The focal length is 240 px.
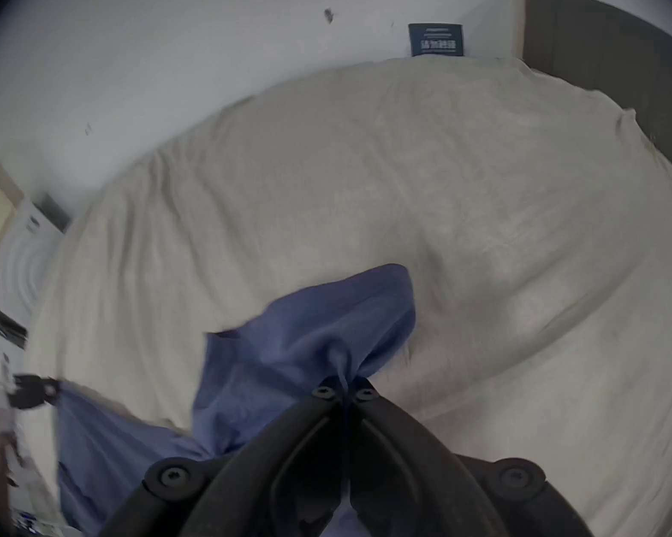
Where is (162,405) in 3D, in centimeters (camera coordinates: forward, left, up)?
(15.6, 15.4, -11.9)

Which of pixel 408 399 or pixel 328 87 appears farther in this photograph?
pixel 328 87

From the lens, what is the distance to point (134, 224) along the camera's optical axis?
0.325 metres

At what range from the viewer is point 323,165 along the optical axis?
25.5 centimetres

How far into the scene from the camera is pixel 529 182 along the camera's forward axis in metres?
0.174

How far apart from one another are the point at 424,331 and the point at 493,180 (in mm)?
159

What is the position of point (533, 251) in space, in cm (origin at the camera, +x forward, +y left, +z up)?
(14.4, -14.9, 1.4)

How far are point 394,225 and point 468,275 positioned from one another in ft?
0.231

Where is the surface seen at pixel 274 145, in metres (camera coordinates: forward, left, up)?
(0.316, 0.089, 0.178)

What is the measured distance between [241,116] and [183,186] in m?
0.253

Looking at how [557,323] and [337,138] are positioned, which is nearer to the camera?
[557,323]

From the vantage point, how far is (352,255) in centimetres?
18.5

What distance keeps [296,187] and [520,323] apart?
23.4 cm

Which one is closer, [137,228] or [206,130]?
[137,228]

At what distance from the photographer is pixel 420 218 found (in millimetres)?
186

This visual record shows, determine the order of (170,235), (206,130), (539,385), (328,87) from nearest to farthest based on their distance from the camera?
(539,385)
(170,235)
(328,87)
(206,130)

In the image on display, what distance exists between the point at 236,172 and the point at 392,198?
22.0cm

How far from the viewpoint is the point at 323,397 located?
0.088 metres

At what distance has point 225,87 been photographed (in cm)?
57.4

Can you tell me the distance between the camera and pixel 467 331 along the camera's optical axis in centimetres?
13.4

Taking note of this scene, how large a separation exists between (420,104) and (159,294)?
422 mm

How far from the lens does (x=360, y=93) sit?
0.363 m

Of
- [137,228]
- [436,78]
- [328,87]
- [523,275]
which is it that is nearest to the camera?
[523,275]
